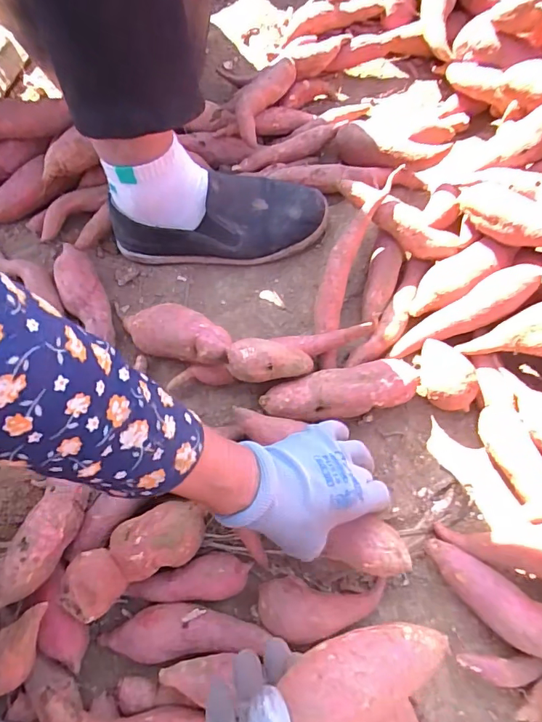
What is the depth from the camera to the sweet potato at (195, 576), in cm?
39.1
